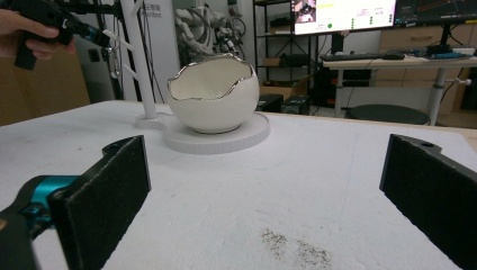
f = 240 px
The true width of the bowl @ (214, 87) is 0.13 metres.
